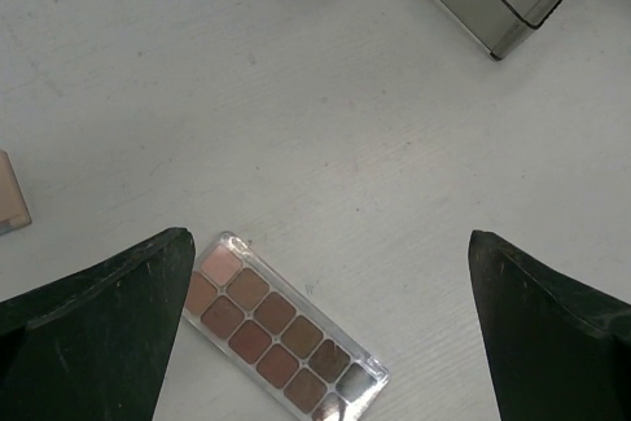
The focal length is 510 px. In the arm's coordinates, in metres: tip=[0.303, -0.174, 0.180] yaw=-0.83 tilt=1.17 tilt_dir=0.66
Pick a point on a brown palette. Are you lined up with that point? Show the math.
Brown palette: at (280, 338)
Where the gripper would land, going straight down: (288, 287)
Offset right in the picture: about -0.003 m
Offset up in the picture: about -0.030 m
Picture right, in the arm's axes = (cos(yaw), sin(yaw)) = (cos(-0.83), sin(-0.83)) = (0.675, -0.738)
Picture up, in the arm's axes = (-sin(yaw), cos(yaw)) = (0.738, 0.675)
Move = offset right * picture right + offset up * picture up = -0.003 * (0.675, -0.738) + (-0.030) * (0.738, 0.675) = (-0.024, -0.018) m
Target = tip + move = (0.303, -0.174) + (-0.024, -0.018) = (0.279, -0.192) m
Distance to move = sqrt((-0.024)^2 + (-0.018)^2) = 0.030 m
Lined up (within 0.02 m)? 0.030 >= 0.02, so no
